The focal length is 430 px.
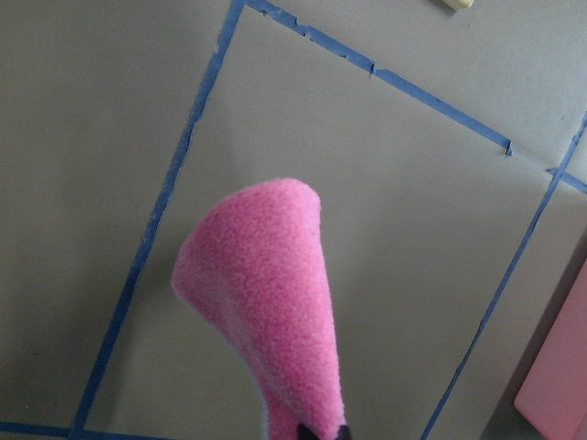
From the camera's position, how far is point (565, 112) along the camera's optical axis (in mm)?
458

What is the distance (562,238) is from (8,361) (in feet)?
1.918

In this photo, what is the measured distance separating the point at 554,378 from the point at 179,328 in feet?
1.470

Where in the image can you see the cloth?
(267, 303)

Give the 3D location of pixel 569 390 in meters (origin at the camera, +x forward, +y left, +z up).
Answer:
(0.493, -0.320, -0.195)

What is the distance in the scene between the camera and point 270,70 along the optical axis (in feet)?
1.128

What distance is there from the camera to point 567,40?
43.2cm

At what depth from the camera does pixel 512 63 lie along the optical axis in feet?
1.372

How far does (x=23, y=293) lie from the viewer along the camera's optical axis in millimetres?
329

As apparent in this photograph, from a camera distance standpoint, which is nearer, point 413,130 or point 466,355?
point 413,130

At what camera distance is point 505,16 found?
1.317 ft

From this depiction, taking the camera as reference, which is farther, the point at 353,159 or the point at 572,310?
the point at 572,310

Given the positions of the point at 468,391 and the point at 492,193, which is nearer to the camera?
the point at 492,193

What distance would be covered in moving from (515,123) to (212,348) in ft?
1.242

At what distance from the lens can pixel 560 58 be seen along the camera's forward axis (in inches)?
17.17

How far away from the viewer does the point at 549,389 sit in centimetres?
51.3

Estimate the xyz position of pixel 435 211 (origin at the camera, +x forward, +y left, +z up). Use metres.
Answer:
(0.438, -0.145, 0.011)

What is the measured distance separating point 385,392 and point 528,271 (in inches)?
8.75
